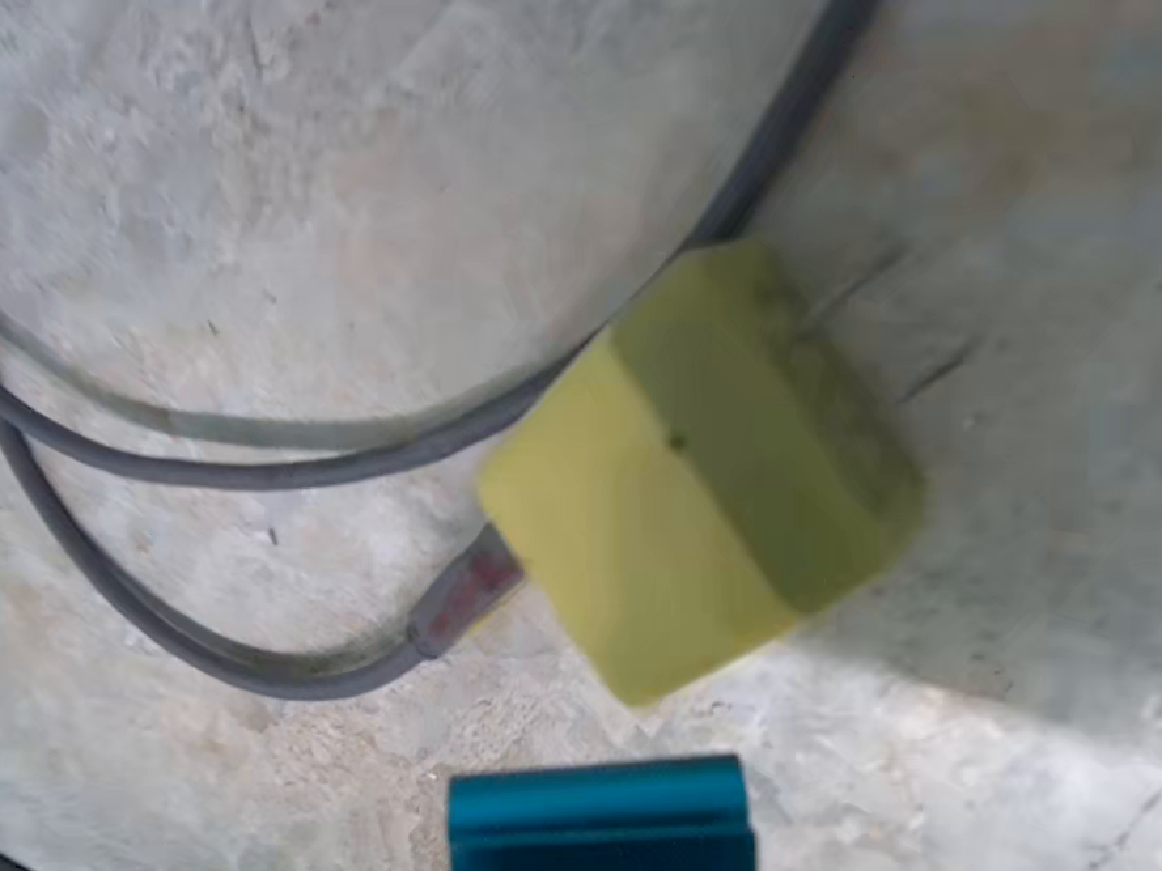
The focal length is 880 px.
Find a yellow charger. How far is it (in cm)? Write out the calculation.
Location: (707, 467)
Edge pixels: (597, 338), (800, 622)
Span in the image = √((800 − 597)² + (622 − 338)²) = 349 px
Physical span ≈ 3.9 cm
Distance from the camera = focal length × physical span ÷ span in the image = 880 × 3.9 ÷ 349 = 9.8 cm
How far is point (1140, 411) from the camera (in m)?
0.103
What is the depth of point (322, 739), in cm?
19.9
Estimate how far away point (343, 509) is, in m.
0.171
